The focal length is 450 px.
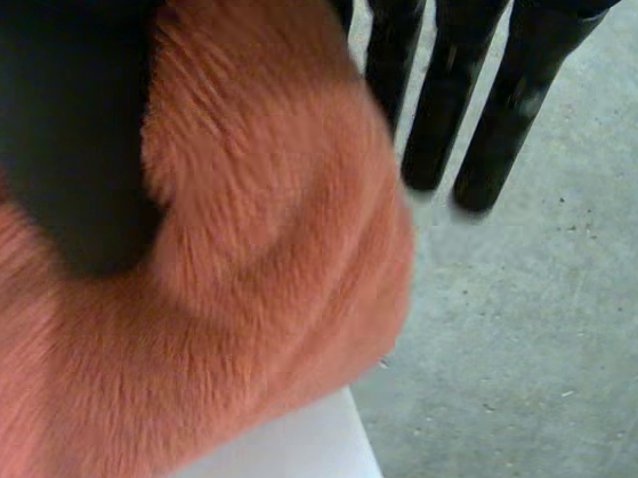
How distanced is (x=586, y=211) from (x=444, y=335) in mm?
229

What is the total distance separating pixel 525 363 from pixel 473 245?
7.24 inches

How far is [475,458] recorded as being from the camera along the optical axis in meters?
0.612

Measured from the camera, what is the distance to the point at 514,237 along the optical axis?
0.539 m

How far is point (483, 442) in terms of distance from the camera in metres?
0.607

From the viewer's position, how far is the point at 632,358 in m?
0.606

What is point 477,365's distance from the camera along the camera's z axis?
1.886 feet

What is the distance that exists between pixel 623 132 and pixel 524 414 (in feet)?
1.248

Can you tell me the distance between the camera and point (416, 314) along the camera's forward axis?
1.785 feet

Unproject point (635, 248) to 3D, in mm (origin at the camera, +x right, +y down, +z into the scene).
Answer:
(400, 12, 565)

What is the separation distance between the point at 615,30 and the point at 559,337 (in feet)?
1.215

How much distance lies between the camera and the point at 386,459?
59.2 centimetres

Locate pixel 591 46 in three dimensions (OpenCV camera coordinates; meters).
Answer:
(0.304, -0.215, 0.497)

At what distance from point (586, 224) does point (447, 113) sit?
1.624 feet

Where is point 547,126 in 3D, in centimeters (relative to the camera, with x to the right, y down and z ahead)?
(26.1, -12.9, 51.1)

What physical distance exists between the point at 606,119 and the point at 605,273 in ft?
0.628

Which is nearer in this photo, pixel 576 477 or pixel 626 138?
pixel 626 138

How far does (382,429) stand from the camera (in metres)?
0.580

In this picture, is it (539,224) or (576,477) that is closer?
(539,224)

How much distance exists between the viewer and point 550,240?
21.49 inches
